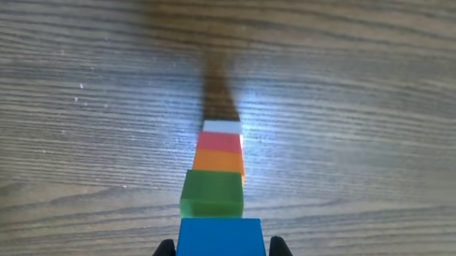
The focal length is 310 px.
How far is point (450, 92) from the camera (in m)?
0.204
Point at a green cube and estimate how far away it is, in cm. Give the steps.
Position in the image: (213, 192)
Edges: (182, 193), (242, 193)
Size in the image = 242 − 182 = 60 px
True size ≈ 2.6 cm
Depth = focal length × true size / size in the image = 310 × 2.6 / 60 = 13.4 cm
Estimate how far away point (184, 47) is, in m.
0.194
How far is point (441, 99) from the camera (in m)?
0.206
